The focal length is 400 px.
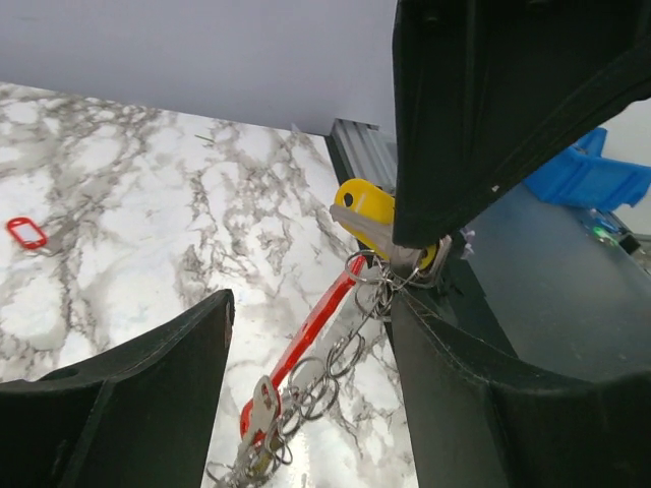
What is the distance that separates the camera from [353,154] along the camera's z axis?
0.698m

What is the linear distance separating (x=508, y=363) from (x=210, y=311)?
82mm

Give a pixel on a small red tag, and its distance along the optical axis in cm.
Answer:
[25,232], 39.0 cm

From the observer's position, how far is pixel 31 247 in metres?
0.380

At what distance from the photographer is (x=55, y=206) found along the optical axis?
425 mm

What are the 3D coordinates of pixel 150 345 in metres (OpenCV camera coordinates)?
(-0.041, 0.022, 0.091)

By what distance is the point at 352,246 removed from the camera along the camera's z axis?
0.522 metres

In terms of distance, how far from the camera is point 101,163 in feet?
1.622

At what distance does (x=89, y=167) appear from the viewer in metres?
0.483

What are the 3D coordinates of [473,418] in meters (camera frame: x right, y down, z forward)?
(0.024, 0.029, 0.067)

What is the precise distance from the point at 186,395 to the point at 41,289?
1.113ft

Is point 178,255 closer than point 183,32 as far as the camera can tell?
Yes

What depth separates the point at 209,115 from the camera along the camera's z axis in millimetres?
692

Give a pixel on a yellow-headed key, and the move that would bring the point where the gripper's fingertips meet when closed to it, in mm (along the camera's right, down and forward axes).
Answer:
[371, 208], offset (23, -34, 7)

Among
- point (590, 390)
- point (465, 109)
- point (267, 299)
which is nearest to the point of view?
point (590, 390)

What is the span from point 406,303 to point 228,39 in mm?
620

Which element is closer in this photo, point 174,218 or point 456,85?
point 456,85

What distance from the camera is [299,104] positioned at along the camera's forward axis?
71.4 centimetres

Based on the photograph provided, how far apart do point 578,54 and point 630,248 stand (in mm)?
794

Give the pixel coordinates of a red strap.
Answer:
[296, 351]
